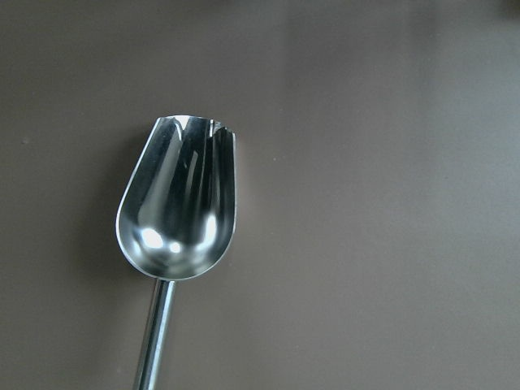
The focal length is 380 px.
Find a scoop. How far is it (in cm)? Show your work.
Location: (177, 207)
Opposite edges: (116, 231), (209, 268)
Apparent span = sqrt((209 - 116)^2 + (268 - 231)^2) = 100 px
Actual span: about 8.6 cm
Depth = focal length * actual span / apparent span = 380 * 8.6 / 100 = 32.7 cm
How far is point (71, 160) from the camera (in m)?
0.352
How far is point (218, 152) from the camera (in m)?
0.335
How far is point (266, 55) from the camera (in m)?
0.352
